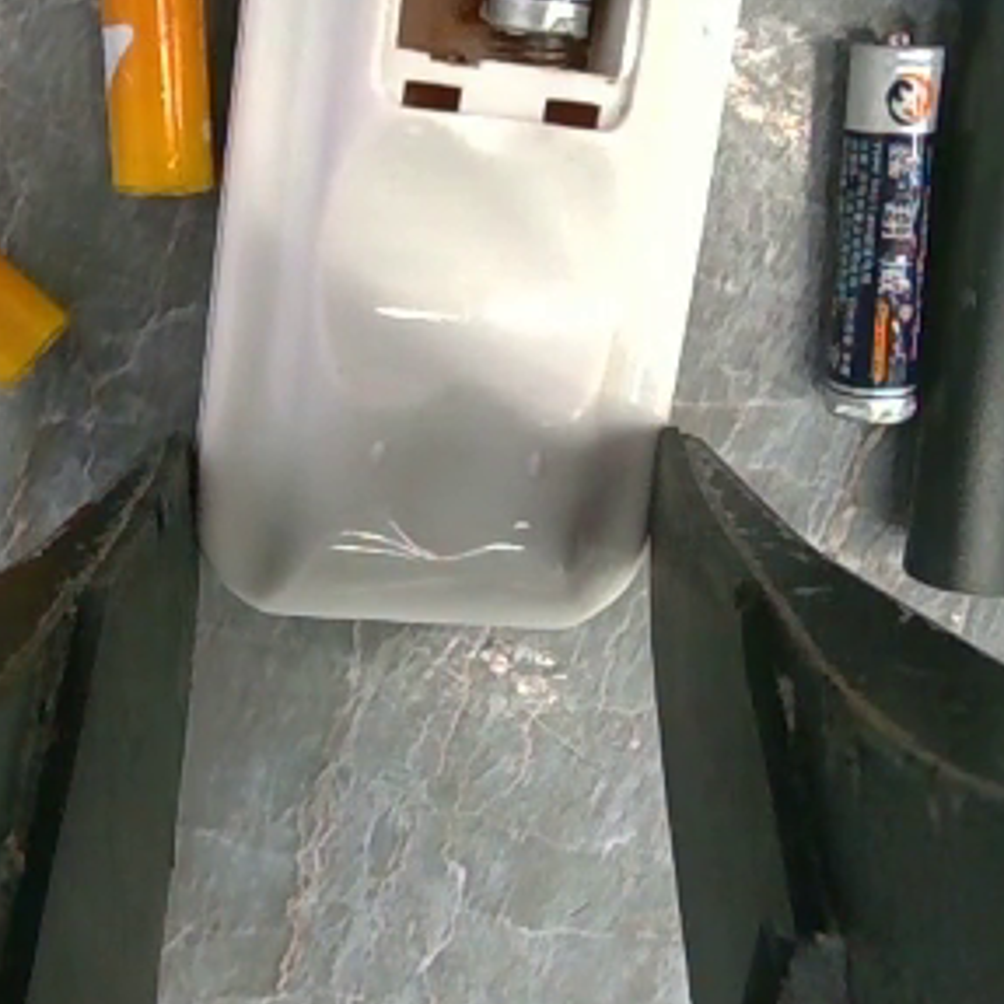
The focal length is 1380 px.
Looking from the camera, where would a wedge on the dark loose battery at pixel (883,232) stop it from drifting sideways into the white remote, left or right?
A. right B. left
B.
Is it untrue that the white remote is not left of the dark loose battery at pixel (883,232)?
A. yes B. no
A.
